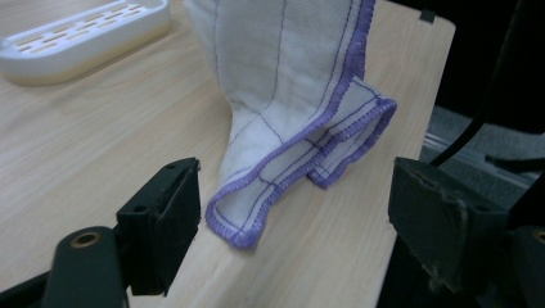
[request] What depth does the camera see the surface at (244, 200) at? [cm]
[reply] Roughly 16.7 cm.
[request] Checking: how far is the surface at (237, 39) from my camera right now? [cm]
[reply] I'd estimate 16.4 cm.
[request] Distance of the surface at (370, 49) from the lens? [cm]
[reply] The camera is 33.2 cm from the surface at (370, 49).
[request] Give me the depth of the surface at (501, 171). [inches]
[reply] The depth is 42.6 in.
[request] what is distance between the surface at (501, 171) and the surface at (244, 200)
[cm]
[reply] Roughly 129.3 cm.
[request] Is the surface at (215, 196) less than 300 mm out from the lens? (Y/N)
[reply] Y
